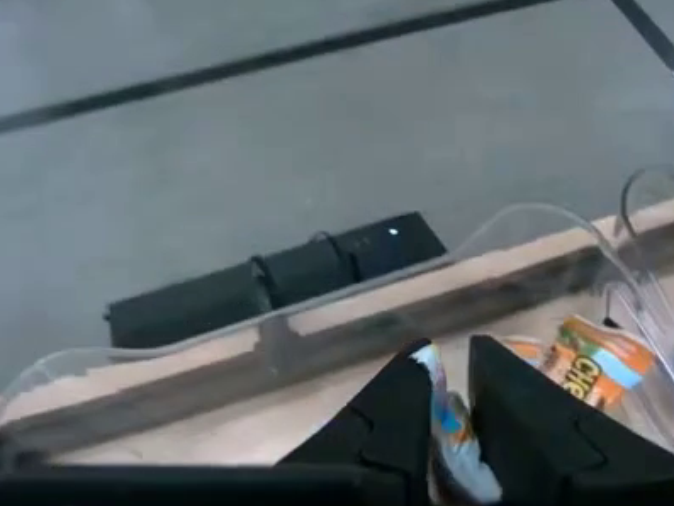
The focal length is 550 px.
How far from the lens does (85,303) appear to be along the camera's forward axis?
1.392 m

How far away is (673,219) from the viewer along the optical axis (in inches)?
12.77

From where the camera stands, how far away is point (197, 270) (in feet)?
4.585

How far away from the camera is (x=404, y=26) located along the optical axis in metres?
1.811

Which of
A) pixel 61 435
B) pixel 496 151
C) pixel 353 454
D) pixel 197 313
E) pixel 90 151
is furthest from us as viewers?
pixel 90 151

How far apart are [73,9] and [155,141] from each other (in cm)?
78.9

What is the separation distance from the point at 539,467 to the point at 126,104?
6.158 feet

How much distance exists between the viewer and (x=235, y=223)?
4.786 feet

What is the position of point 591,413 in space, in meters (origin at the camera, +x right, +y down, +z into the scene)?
(0.034, 0.021, 0.068)

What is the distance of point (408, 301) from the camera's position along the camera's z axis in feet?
1.031

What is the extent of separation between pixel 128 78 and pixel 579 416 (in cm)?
197.3

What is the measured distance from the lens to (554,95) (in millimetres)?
1559

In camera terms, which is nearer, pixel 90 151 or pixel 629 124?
pixel 629 124

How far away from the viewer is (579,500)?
0.051 m

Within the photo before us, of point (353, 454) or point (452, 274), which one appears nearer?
point (353, 454)

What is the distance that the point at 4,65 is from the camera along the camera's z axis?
76.32 inches

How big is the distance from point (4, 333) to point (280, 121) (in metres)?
0.877

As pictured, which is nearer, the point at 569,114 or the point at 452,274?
the point at 452,274

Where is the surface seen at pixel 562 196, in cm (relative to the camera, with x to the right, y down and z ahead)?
(58.5, -14.7, 136.7)

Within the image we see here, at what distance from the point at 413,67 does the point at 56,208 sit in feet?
3.564

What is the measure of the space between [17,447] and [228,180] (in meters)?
1.271

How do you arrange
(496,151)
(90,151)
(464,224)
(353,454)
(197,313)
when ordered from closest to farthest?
(353,454)
(197,313)
(464,224)
(496,151)
(90,151)

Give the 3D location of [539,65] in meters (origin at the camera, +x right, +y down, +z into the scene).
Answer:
(0.621, -0.576, 1.636)
